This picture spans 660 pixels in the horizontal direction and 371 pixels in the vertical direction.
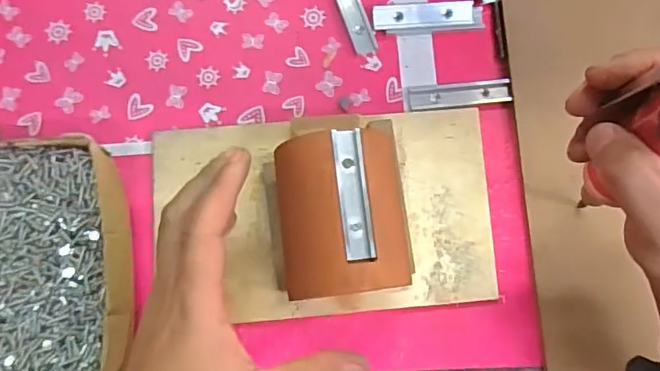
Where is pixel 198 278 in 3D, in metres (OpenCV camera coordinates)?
(-0.067, 0.048, 0.274)

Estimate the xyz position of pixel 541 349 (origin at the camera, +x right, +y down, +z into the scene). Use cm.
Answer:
(15.2, 11.8, 37.1)

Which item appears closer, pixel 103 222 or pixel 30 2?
pixel 103 222

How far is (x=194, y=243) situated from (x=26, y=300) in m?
0.15

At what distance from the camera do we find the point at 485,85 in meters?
0.41

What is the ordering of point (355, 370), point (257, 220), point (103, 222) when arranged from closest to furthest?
point (355, 370) → point (103, 222) → point (257, 220)

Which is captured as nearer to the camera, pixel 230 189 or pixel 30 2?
pixel 230 189

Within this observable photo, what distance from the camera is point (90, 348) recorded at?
0.34 meters

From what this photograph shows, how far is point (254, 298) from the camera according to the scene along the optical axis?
0.38 m

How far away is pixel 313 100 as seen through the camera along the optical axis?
0.41 meters

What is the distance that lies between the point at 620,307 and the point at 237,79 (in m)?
0.33

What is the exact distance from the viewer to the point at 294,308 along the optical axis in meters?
0.38

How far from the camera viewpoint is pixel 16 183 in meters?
0.36

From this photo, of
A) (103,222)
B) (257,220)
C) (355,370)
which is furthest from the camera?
(257,220)

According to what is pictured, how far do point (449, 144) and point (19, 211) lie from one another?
303 millimetres

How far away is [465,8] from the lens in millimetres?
414

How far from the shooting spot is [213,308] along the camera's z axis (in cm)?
27.5

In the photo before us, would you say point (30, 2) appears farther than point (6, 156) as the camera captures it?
Yes

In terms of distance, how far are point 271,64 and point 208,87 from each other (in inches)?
2.05

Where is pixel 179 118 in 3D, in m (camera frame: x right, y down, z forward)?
(-0.114, -0.051, 0.409)

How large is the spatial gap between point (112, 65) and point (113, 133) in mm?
54

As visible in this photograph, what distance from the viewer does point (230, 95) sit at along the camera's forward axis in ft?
1.36

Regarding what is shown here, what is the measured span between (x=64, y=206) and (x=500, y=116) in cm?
31.7
